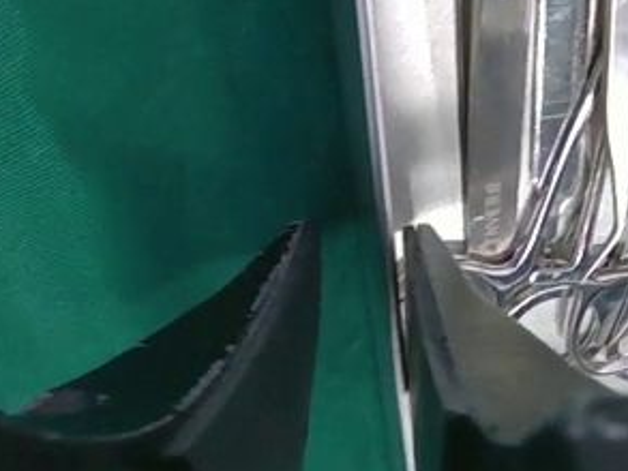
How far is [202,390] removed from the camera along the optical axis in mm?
80

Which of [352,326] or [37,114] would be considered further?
[352,326]

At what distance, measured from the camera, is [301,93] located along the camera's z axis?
5.58 inches

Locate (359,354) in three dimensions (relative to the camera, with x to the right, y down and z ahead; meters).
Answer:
(0.010, 0.024, 0.179)

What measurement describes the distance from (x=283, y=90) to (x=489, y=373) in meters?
0.073

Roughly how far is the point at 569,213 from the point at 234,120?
0.227 ft

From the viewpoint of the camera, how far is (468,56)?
14.2 cm

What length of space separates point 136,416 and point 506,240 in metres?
0.109

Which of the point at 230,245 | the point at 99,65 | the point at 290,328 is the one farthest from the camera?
the point at 230,245

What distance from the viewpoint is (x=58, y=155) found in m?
0.142

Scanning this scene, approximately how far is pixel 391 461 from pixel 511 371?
0.123 meters

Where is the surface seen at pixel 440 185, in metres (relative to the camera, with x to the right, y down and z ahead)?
(0.024, -0.009, 0.156)

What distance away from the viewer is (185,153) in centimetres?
14.5

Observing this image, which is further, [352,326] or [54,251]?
[352,326]

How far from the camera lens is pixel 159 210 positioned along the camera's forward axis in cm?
15.1

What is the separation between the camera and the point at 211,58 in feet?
0.446

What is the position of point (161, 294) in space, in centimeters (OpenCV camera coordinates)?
(-2.8, 1.1, 16.1)

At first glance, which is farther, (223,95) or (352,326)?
(352,326)

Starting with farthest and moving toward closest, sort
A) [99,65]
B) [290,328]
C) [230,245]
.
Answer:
[230,245]
[99,65]
[290,328]

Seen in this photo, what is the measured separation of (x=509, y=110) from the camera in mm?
148

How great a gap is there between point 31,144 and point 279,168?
0.041 metres

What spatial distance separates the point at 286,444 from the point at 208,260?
0.062 m

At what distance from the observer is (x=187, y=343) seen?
9.4 centimetres
